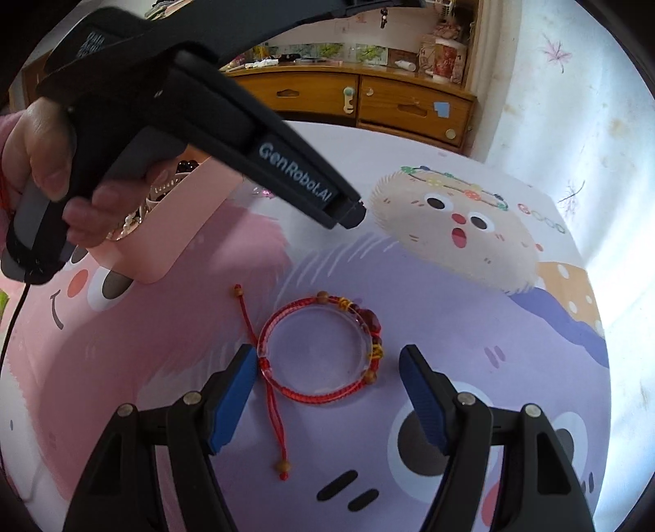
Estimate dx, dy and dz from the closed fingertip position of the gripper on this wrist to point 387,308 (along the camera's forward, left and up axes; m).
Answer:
(0.016, -0.033, 0.021)

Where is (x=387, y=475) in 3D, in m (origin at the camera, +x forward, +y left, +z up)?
(0.089, -0.027, -0.091)

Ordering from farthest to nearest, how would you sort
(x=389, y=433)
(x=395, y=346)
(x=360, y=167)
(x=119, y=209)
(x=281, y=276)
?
(x=360, y=167)
(x=281, y=276)
(x=395, y=346)
(x=389, y=433)
(x=119, y=209)

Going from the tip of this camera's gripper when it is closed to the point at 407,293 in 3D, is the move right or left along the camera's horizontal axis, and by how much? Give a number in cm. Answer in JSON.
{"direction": "right", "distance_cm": 4.8}

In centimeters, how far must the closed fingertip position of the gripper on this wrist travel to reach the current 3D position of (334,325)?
1.5

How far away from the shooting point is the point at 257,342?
5.11 inches

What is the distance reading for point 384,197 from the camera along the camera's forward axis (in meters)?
0.213

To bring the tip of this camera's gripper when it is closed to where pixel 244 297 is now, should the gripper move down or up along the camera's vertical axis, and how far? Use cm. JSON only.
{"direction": "up", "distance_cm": 2.7}

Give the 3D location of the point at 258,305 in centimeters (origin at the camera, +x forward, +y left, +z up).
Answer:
(14.4, 4.1, -1.4)

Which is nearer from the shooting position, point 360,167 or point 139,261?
point 139,261

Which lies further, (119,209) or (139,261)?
(139,261)

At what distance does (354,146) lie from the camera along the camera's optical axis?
284 mm

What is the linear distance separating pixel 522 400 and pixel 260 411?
0.152m

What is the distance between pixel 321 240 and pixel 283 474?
0.149 m

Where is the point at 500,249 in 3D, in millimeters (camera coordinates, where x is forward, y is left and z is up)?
(181, -150, 29)

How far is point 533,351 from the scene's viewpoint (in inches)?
4.87

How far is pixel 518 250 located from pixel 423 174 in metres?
0.131

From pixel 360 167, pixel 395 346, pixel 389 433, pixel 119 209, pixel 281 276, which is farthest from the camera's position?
pixel 360 167

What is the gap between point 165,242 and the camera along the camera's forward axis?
5.83 inches

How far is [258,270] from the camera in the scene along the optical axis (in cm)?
16.0

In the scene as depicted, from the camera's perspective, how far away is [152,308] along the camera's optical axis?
0.459 feet

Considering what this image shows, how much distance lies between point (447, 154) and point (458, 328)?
273mm

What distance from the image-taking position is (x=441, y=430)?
0.208ft

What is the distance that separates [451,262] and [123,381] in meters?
0.239

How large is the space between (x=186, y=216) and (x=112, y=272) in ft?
0.298

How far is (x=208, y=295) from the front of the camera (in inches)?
5.83

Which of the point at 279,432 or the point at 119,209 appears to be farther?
the point at 279,432
